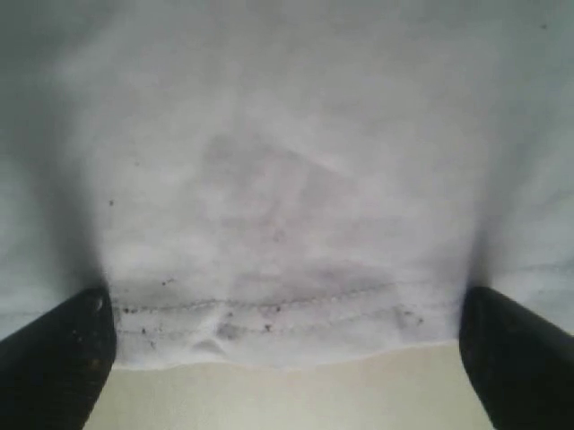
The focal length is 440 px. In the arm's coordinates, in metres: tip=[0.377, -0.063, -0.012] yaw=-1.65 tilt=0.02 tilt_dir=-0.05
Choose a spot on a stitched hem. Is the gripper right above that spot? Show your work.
Stitched hem: pixel (270, 313)
Where the gripper would land: (291, 317)
Gap right in the picture ≈ -0.006 m
Gap up in the picture ≈ 0.002 m
Picture right, in the arm's axes = (cos(yaw), sin(yaw)) = (cos(-1.65), sin(-1.65)) = (-0.079, -0.997)
Picture up, in the arm's axes = (-sin(yaw), cos(yaw)) = (0.997, -0.079)
Move = gap right × picture right + gap up × picture up = -0.006 × (-0.079, -0.997) + 0.002 × (0.997, -0.079) = (0.002, 0.006) m
Target = tip + move = (0.377, -0.063) + (0.002, 0.006) = (0.379, -0.057) m
Distance to move = √(0.002² + 0.006²) = 0.006 m
Lined up (within 0.02 m)? 0.006 < 0.02, so yes
